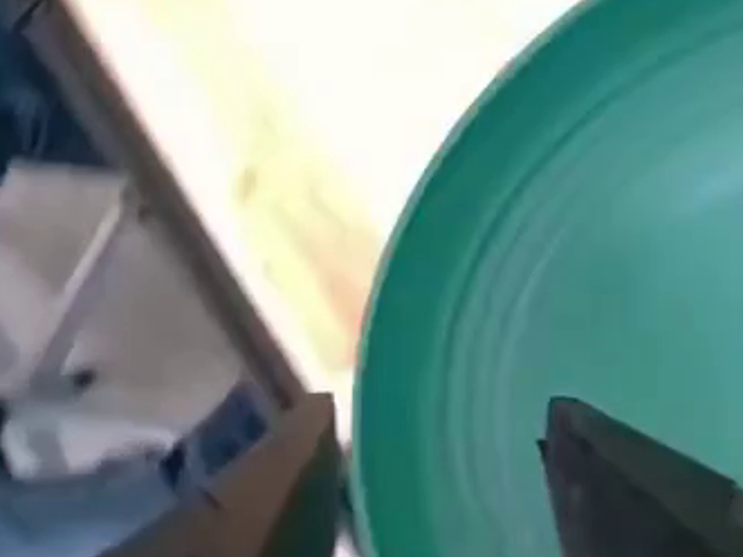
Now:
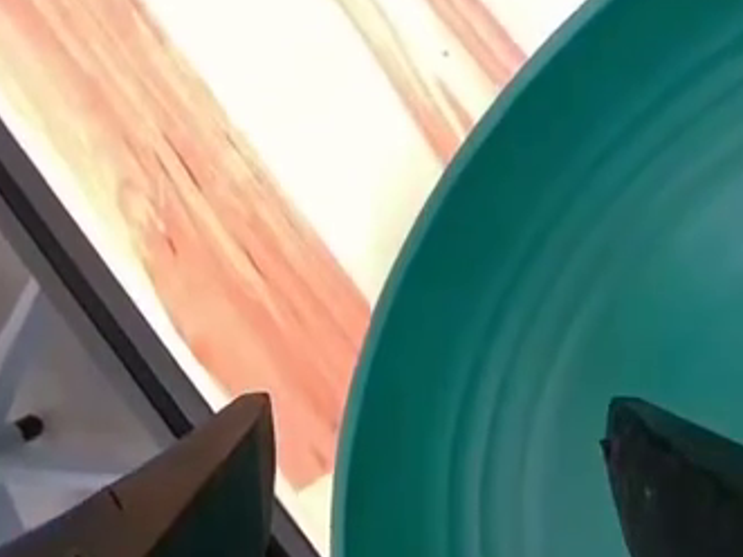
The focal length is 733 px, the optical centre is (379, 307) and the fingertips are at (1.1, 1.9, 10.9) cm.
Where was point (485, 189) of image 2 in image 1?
[475, 152]
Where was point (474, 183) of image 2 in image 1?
[472, 149]
